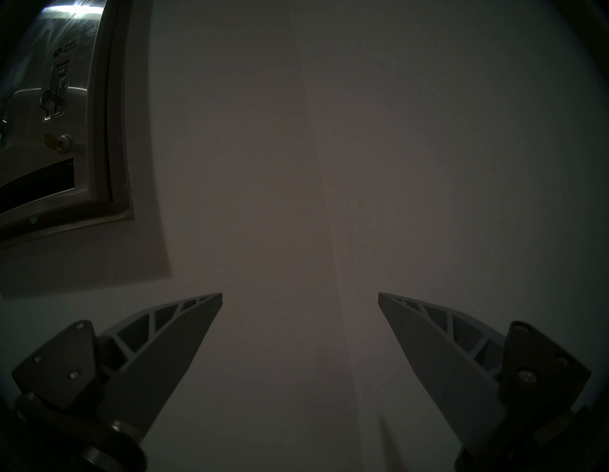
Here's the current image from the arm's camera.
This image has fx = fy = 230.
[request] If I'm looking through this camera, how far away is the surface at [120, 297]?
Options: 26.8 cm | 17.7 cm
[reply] 26.8 cm
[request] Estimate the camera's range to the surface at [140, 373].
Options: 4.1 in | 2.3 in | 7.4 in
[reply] 2.3 in
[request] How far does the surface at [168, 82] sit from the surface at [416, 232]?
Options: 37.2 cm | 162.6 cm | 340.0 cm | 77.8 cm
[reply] 37.2 cm
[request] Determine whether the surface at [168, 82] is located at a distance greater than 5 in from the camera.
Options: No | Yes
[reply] Yes
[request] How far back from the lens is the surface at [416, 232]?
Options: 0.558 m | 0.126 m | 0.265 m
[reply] 0.265 m
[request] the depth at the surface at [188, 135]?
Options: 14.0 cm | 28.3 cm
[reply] 28.3 cm
